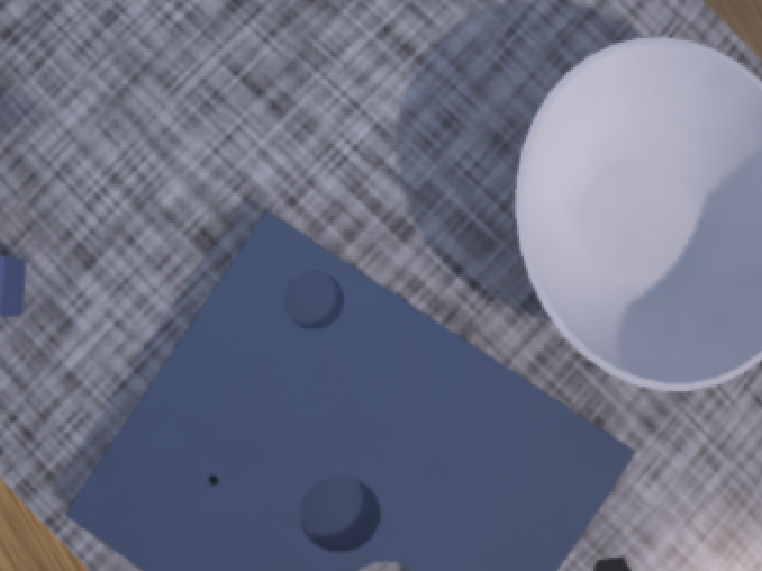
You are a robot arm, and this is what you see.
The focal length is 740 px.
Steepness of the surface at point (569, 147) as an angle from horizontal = 44 deg
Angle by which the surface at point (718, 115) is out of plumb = 35 deg
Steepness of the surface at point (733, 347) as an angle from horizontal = 66 deg
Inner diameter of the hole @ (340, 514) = 0.03 m
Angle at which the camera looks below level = 85 deg
